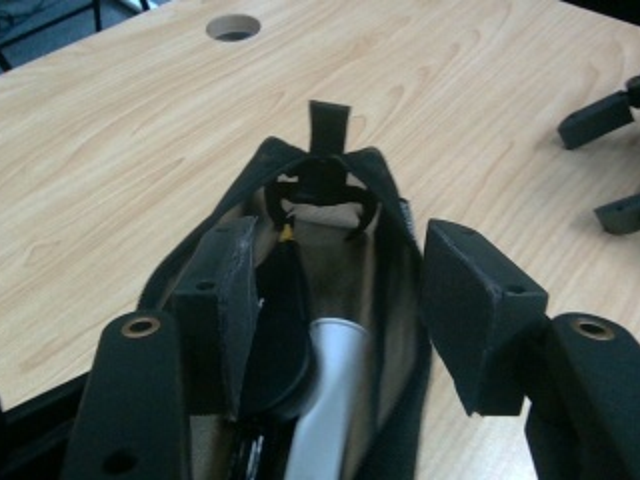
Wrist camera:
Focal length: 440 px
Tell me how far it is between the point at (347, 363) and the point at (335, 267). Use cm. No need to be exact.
6 centimetres.
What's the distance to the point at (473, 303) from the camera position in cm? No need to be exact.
8 centimetres.
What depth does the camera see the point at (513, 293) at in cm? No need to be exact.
8 centimetres.
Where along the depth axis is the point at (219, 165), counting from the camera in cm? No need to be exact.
28 centimetres.
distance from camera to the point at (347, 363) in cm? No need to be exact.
19 centimetres.
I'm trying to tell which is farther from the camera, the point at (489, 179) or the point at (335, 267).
The point at (489, 179).
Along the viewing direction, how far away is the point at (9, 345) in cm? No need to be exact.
21 centimetres.
